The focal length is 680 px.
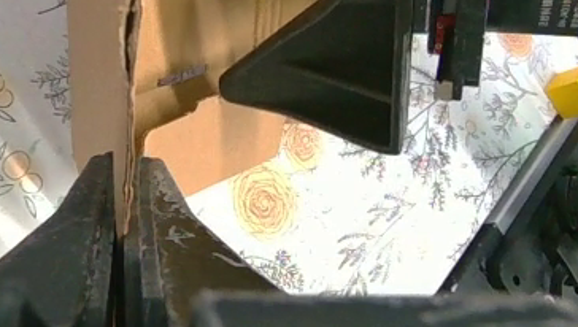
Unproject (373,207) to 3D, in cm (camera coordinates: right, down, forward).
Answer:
(4.4, 2.3, 39.8)

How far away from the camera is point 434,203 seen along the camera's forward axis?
1.405ft

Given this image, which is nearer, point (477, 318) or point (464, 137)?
point (477, 318)

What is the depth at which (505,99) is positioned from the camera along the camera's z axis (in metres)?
0.493

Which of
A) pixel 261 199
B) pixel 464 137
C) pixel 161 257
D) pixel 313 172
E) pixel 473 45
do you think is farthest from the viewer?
pixel 464 137

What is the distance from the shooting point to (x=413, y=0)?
22.8 centimetres

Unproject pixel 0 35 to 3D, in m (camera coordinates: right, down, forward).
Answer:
(-0.125, -0.055, 0.277)

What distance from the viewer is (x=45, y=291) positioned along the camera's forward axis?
0.241 feet

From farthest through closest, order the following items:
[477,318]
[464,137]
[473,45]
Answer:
[464,137] → [473,45] → [477,318]

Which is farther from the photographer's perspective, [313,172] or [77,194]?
[313,172]

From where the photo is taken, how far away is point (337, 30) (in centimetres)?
25.2

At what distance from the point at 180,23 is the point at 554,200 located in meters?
0.296

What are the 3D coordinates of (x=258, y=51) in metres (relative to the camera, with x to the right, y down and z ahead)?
(-0.013, -0.045, 0.273)

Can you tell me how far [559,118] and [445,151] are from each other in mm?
125

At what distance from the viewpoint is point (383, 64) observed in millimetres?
255

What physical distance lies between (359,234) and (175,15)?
0.535 feet

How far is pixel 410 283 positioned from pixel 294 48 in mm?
187

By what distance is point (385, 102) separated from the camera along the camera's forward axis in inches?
10.38

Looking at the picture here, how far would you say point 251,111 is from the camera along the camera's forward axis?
0.327 m

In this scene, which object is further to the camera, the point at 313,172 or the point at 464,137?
the point at 464,137

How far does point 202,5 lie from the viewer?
0.977 ft

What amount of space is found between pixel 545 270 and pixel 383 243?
124 millimetres
